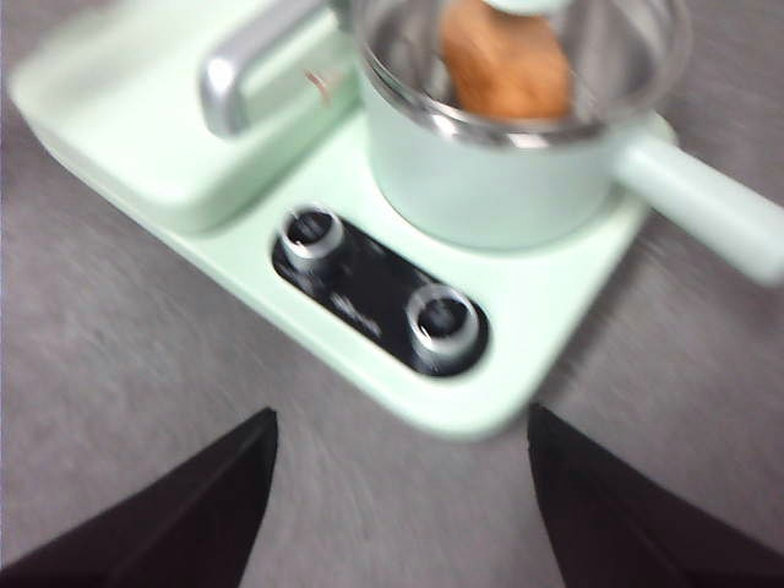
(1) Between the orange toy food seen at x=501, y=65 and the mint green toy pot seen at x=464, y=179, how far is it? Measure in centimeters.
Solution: Best guess: 6.0 centimeters.
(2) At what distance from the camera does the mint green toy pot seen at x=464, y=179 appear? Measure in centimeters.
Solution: The mint green toy pot seen at x=464, y=179 sits about 26.3 centimeters away.
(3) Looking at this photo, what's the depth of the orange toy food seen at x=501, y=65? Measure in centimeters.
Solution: 27.0 centimeters or so.
